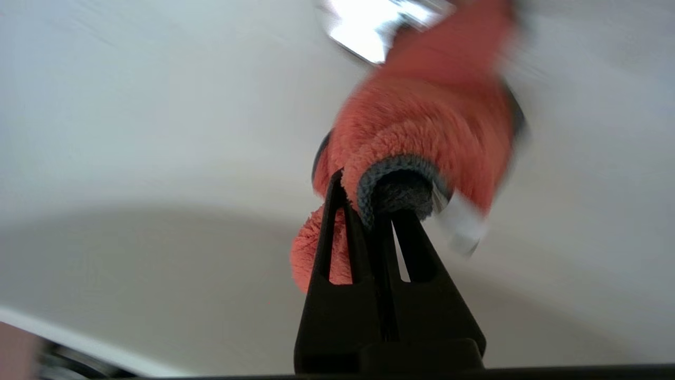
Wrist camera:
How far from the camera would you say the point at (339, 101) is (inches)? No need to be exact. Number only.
9

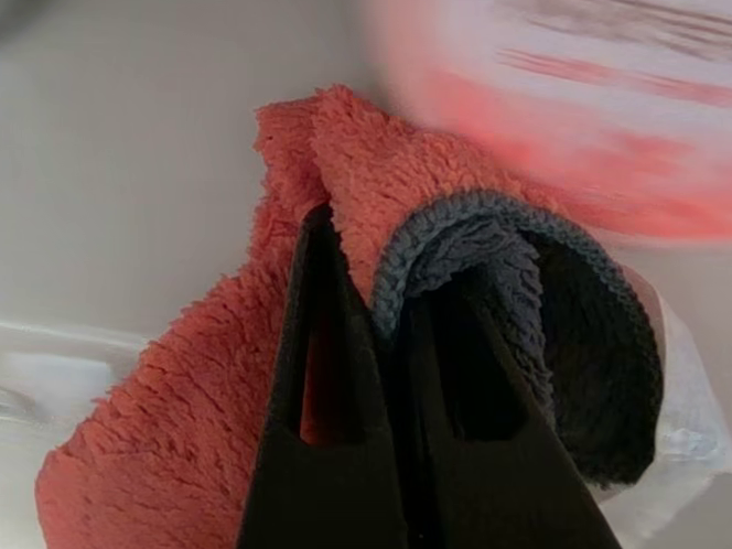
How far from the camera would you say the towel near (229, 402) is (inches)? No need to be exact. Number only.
5

